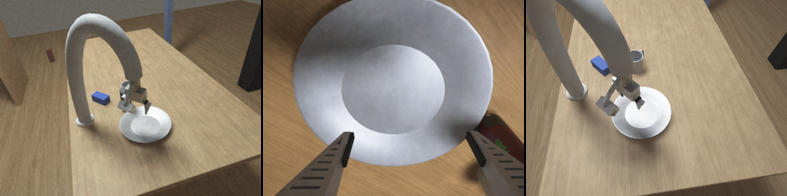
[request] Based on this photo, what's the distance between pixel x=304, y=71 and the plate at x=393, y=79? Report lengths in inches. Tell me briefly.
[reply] About 4.1 in, straight-line.
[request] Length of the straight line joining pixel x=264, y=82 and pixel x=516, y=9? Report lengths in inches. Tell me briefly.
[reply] Somewhere around 12.1 in.
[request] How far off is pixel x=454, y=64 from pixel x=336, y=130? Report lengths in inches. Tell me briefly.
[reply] My estimate is 7.2 in.
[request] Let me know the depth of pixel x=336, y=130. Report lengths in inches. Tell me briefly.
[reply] Approximately 9.8 in.
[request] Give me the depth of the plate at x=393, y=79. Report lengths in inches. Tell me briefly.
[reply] I'd estimate 8.6 in.
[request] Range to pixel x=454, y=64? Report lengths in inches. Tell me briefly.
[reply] 8.0 in or so.
